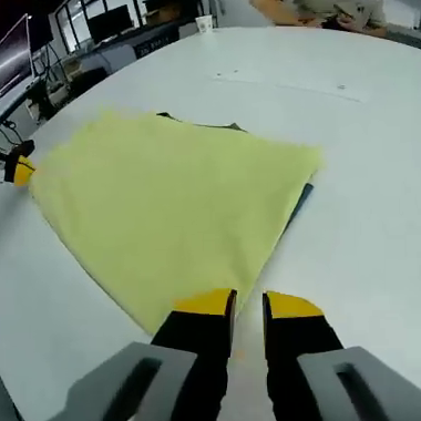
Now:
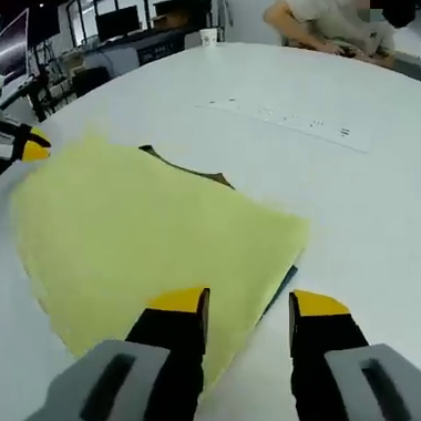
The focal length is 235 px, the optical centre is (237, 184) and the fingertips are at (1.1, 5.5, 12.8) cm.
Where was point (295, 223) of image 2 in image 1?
[307, 150]
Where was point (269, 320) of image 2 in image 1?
[289, 241]
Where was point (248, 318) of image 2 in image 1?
[269, 241]
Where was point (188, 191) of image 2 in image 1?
[207, 140]
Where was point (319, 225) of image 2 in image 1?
[327, 153]
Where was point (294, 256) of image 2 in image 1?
[307, 175]
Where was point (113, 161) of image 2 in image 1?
[132, 131]
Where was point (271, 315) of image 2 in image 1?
[291, 234]
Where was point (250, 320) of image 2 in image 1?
[271, 243]
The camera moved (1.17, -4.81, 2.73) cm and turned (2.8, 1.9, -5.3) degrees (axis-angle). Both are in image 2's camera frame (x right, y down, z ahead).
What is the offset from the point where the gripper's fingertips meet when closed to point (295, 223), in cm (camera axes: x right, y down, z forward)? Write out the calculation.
Match in image 1: (307, 150)
Lens distortion: small
Without the rotation = (307, 150) rotated by (-2.8, -1.9, 5.3) degrees = (301, 168)
Disparity in y = 168 - 223 = -55 px
Pixels from centre = 168 - 184 = -16 px
Depth = (focal length * move down - pixels from centre * move ahead) / disparity = (235 * (-4.81) - (-16) * 2.73) / (-55) = (-1130.35 - (-43.68)) / (-55) = -1086.67 / (-55) = 19.8 cm
Right of the camera ~ 5.0 cm
Down from the camera ~ 3.4 cm
From the fingertips = (right, down, depth) - fingertips = (5.0, 3.4, 19.8) - (1.1, 5.5, 12.8) = (3.9, -2.1, 7.0) cm
Would the fingertips close on that exact spot? no
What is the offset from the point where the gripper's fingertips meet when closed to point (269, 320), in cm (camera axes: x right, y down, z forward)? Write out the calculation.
Match in image 1: (289, 241)
Lens distortion: too large to triangulate
Estimated depth ~ 14.4 cm
Right of the camera ~ 2.2 cm
Down from the camera ~ 9.6 cm
From the fingertips = (right, down, depth) - fingertips = (2.2, 9.6, 14.4) - (1.1, 5.5, 12.8) = (1.1, 4.1, 1.6) cm
Would the fingertips close on that exact spot? no
